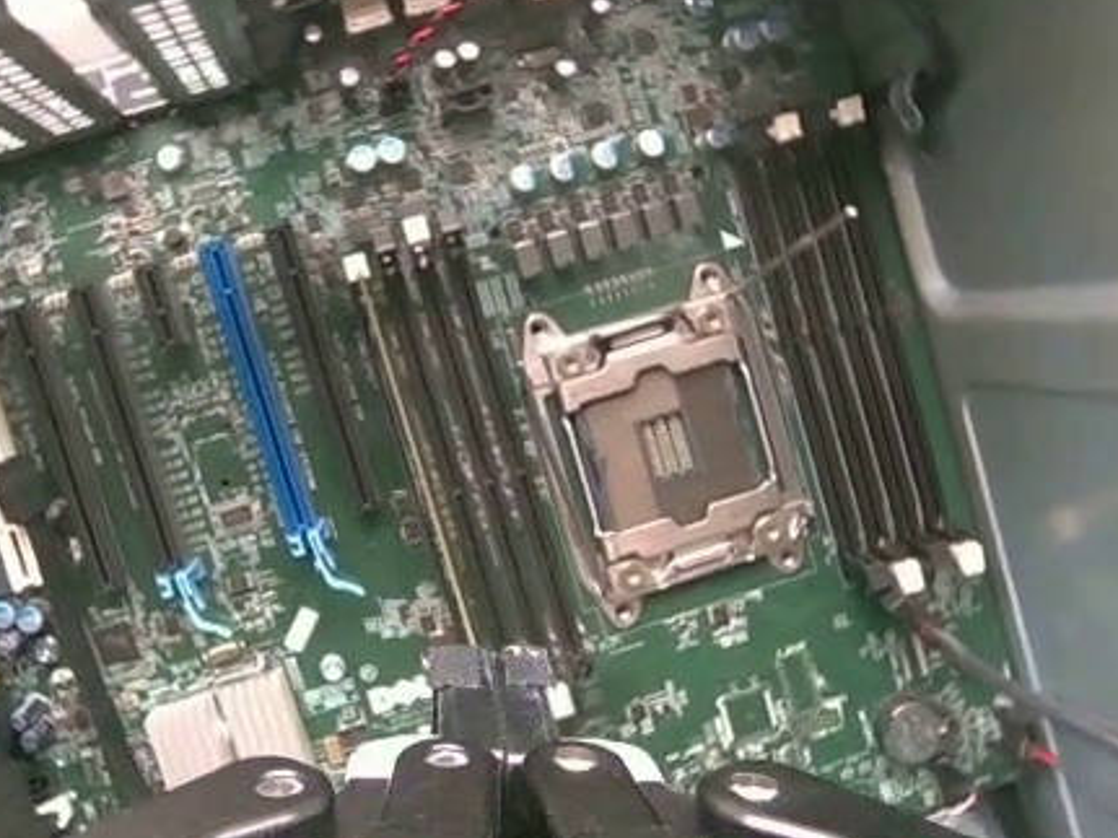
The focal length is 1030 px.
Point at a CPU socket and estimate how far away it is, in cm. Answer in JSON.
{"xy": [667, 437], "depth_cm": 32.3}
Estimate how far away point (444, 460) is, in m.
0.316
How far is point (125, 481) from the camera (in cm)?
31.3
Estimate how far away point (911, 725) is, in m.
0.328
